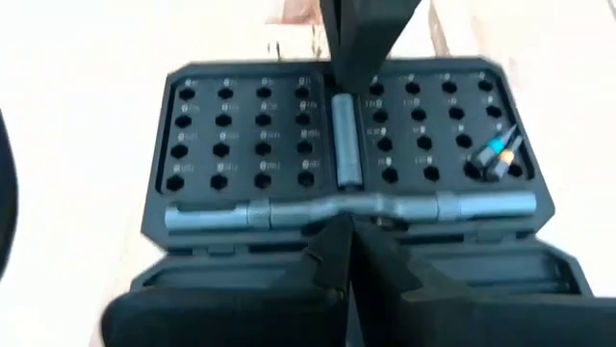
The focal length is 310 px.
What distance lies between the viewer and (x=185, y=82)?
0.496ft

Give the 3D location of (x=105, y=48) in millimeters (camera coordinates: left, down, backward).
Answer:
(120, -74, -180)

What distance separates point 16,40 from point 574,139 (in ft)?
1.041

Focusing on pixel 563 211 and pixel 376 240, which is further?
pixel 563 211

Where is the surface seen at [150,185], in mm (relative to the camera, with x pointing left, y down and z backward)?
(66, 4, -128)

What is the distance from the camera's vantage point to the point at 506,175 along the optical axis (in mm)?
138

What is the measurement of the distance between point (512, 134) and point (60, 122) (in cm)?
22.4

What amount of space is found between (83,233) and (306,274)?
12.6 cm

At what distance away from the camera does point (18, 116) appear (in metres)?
0.161

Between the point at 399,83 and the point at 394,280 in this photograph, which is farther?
the point at 399,83

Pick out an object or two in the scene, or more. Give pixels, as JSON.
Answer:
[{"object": "grey T-shaped metal driver", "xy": [348, 206]}]

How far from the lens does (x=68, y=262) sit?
0.438 ft

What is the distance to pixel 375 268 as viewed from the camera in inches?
2.66

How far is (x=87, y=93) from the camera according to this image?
168mm

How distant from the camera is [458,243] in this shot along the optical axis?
0.129 meters

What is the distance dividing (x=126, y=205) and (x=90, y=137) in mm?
45

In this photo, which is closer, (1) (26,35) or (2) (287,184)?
(2) (287,184)

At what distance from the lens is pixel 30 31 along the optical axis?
183 millimetres
